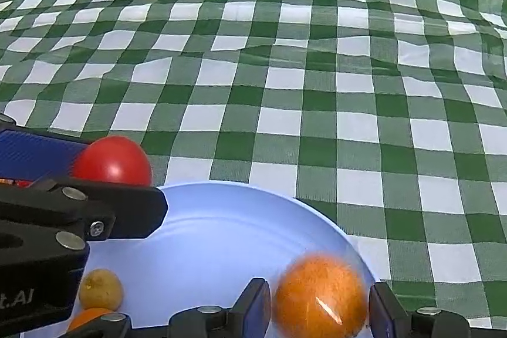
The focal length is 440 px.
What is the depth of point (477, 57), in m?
0.425
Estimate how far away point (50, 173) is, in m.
0.140
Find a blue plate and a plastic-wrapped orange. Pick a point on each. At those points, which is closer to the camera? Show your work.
Blue plate: at (221, 235), depth ≈ 26.3 cm
Plastic-wrapped orange: at (318, 307), depth ≈ 12.7 cm
Comparison: 12.7 < 26.3
Closer: plastic-wrapped orange
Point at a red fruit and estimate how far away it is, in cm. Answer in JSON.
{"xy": [113, 158], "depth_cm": 14.3}
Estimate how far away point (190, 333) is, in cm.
8.5
